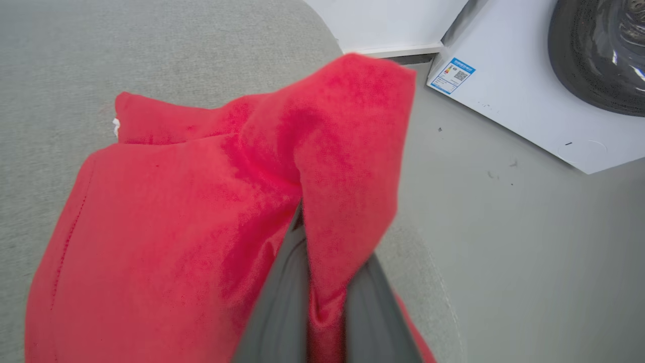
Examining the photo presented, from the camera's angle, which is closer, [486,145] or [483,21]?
[483,21]

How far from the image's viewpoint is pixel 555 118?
67.4 centimetres

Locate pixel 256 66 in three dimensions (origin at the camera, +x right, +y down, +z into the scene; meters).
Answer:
(-0.065, -0.112, 0.244)

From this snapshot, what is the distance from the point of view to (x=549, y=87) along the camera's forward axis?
0.612 meters

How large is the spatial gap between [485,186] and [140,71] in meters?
0.847

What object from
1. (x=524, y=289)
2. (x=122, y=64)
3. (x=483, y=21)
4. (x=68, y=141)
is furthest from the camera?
(x=524, y=289)

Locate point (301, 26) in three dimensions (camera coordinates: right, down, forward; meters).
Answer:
(-0.025, -0.184, 0.294)

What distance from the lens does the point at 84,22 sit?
22.3cm

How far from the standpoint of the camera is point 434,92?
2.710 feet

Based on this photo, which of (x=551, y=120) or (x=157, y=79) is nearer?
(x=157, y=79)

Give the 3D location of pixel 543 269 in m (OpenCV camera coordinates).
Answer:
(0.633, 0.258, 0.678)

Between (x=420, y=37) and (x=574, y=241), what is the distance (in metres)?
0.779

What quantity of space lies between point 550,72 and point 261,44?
0.713 metres

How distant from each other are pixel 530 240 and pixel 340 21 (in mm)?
800

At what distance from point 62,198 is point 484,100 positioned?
88.7 cm

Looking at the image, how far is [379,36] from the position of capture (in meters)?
0.645

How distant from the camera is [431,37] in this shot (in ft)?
2.347

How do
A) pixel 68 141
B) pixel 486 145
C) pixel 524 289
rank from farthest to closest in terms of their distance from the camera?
pixel 486 145
pixel 524 289
pixel 68 141

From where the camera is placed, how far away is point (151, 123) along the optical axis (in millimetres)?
157

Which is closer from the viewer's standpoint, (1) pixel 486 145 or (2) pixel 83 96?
(2) pixel 83 96

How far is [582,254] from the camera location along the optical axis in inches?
28.10

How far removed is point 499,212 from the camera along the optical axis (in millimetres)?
717

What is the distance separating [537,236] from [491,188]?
0.627ft
